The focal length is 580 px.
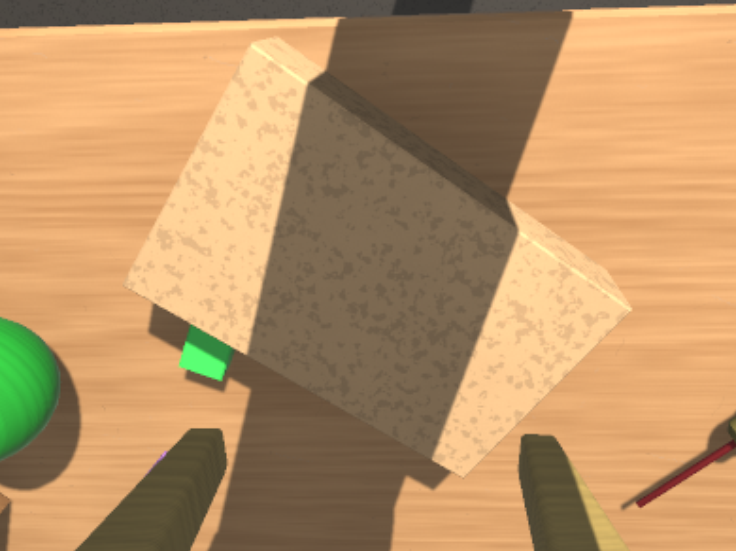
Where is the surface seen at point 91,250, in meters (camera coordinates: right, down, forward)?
(-0.105, -0.010, 0.229)

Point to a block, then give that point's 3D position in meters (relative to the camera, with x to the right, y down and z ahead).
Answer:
(206, 353), at (-0.062, 0.030, 0.229)

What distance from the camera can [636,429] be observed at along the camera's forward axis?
0.24 m

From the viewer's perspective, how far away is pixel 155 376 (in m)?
0.25

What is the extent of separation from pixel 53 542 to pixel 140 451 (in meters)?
0.08

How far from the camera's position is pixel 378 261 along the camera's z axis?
184 millimetres

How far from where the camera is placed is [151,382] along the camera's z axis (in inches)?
9.98

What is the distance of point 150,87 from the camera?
0.20 metres

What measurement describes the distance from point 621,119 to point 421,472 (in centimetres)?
17.0

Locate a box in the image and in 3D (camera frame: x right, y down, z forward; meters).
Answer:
(368, 265), at (0.000, -0.003, 0.185)

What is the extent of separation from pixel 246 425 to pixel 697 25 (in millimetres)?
228

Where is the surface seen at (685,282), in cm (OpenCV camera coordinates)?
(11.9, 0.3, 21.2)

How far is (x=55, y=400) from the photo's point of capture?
0.759 ft

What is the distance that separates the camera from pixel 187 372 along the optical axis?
25.0 centimetres

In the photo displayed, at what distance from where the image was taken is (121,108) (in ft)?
0.67
